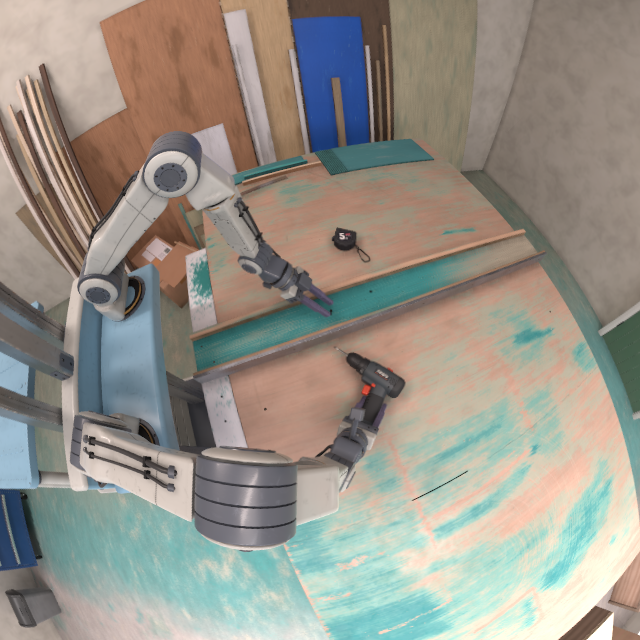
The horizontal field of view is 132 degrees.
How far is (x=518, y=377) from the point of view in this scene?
68.8cm

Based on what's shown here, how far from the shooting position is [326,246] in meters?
0.924

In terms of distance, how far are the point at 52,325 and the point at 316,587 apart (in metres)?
0.901

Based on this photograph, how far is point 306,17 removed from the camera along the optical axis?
845mm

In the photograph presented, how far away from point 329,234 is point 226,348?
521 mm

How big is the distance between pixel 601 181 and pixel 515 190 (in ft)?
3.302

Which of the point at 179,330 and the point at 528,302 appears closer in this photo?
the point at 528,302

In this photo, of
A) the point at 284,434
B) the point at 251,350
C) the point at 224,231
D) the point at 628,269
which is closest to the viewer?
the point at 224,231

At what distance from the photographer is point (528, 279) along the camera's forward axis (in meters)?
0.838

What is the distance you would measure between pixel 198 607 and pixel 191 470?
6.049ft

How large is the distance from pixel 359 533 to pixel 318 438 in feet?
0.909

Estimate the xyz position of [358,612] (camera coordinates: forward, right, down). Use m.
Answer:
(0.430, 0.100, 0.763)

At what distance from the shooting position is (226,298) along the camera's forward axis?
2.798ft

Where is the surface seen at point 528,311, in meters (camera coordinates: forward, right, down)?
(0.781, 0.728, -0.030)

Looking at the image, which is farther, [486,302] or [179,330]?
[179,330]

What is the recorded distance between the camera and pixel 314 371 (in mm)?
738

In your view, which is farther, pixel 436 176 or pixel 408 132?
pixel 408 132

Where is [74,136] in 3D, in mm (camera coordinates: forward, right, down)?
(934, -1479, -1105)

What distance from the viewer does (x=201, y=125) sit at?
3.906ft

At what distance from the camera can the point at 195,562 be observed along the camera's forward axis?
3.457ft

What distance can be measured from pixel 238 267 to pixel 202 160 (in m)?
0.552

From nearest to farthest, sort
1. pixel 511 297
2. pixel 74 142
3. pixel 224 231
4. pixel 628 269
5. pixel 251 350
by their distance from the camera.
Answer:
pixel 224 231
pixel 251 350
pixel 511 297
pixel 74 142
pixel 628 269

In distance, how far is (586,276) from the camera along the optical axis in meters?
1.614
